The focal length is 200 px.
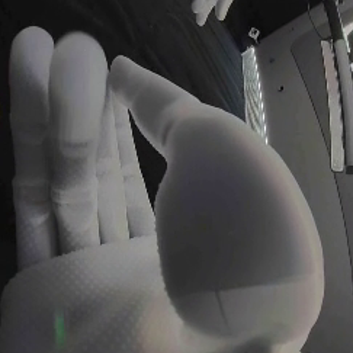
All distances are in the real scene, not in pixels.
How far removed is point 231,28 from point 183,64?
1.873 meters

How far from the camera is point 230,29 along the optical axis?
250.1 centimetres

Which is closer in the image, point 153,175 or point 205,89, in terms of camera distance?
point 153,175

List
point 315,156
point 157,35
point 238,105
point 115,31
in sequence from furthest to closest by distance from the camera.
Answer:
point 238,105, point 315,156, point 157,35, point 115,31

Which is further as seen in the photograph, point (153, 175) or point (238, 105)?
point (238, 105)

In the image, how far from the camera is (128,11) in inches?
34.05

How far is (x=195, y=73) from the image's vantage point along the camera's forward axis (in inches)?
52.16

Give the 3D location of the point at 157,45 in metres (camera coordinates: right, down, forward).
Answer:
(-0.104, -0.600, 1.016)

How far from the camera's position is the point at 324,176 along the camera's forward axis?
4.207ft

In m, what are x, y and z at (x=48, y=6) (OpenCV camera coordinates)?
(-0.477, -0.495, 0.512)

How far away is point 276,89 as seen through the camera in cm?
197.2

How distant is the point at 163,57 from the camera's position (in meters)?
1.046

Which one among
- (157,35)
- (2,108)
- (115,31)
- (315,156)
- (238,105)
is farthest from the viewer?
(238,105)

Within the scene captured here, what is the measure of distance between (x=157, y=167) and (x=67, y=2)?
704 mm

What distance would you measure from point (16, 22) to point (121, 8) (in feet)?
1.825

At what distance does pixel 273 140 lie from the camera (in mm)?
1748

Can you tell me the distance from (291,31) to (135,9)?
7.625ft

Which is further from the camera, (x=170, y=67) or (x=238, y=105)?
(x=238, y=105)

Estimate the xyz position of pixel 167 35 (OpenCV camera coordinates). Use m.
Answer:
(-0.049, -0.726, 1.125)

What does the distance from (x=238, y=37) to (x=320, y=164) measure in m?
2.024

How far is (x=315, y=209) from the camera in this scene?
1.250m

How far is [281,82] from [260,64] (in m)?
0.512

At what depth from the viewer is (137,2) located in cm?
93.5
